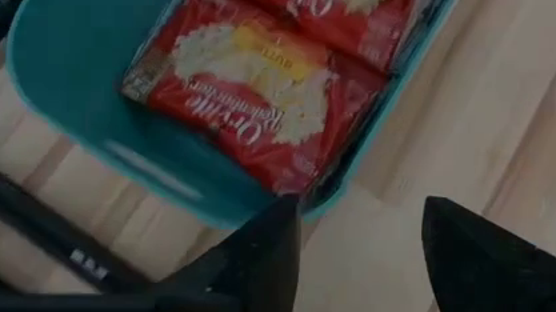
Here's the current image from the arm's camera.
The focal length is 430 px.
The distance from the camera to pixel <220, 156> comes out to 30.6 cm.
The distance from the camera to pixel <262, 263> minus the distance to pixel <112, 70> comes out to -22.5 cm.
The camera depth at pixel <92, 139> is 23.0 cm.
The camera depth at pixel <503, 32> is 31.3 cm.
